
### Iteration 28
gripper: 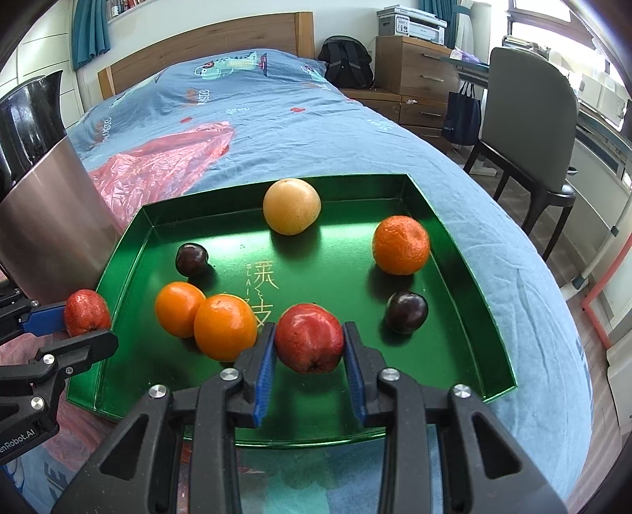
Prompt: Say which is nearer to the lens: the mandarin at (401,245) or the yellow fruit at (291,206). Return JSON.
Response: {"estimate": "mandarin"}


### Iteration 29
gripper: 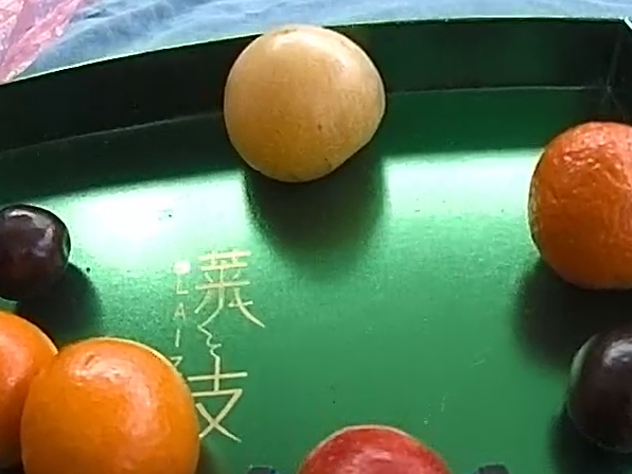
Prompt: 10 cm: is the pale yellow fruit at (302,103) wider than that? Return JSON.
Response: {"estimate": false}

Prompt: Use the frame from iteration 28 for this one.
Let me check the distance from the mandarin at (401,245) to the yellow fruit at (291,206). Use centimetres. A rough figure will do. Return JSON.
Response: {"estimate_cm": 9}

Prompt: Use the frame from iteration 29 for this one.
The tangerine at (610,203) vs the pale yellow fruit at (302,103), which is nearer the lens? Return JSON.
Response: {"estimate": "tangerine"}

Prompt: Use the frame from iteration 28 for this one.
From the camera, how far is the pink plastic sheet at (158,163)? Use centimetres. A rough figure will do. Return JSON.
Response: {"estimate_cm": 36}

